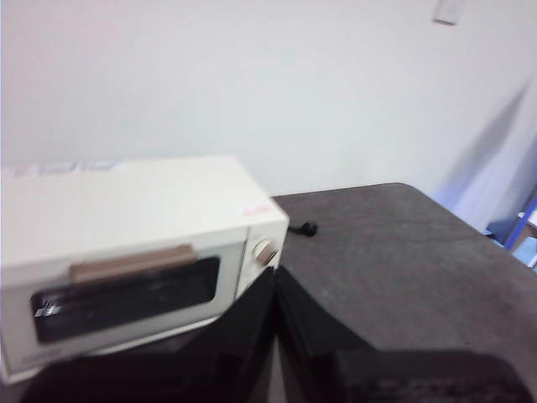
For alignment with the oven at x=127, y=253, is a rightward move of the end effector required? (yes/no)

No

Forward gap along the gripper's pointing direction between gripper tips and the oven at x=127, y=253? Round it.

It's 28 cm.

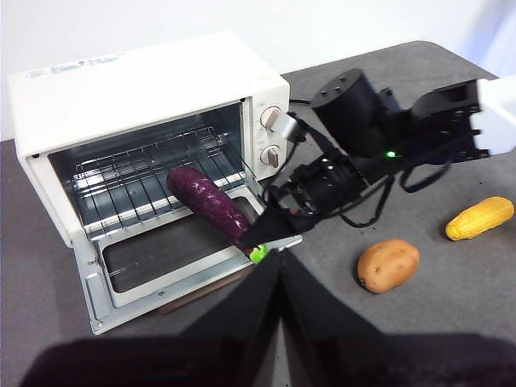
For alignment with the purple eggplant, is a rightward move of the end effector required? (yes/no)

No

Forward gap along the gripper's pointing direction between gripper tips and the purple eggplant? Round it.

It's 39 cm.

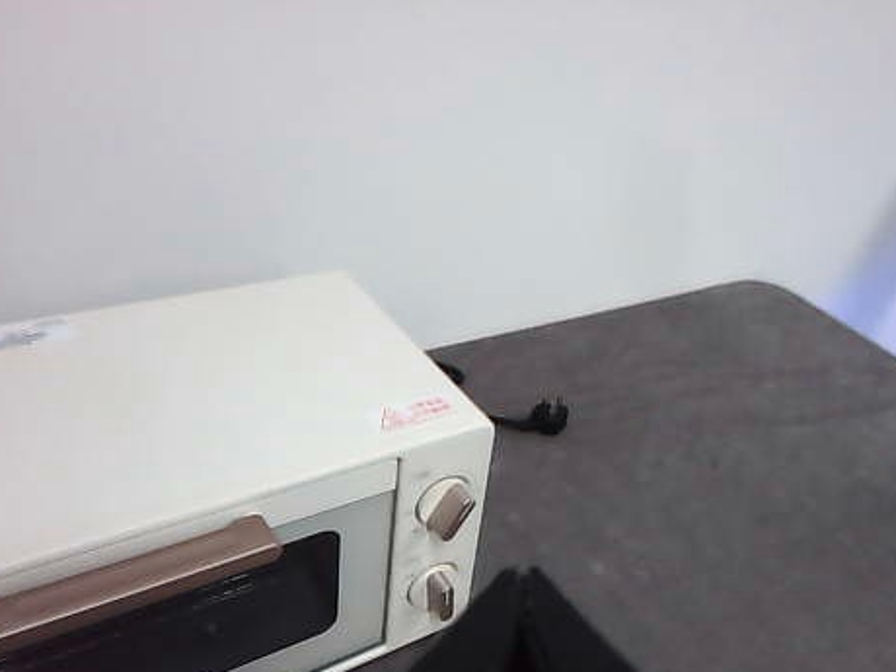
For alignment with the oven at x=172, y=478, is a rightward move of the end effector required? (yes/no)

No

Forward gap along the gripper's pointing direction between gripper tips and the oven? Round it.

It's 30 cm.

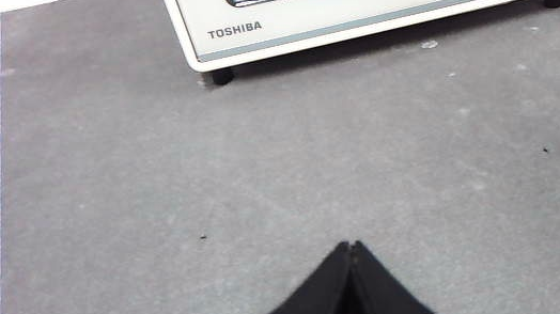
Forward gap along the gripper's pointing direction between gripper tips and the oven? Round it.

It's 31 cm.

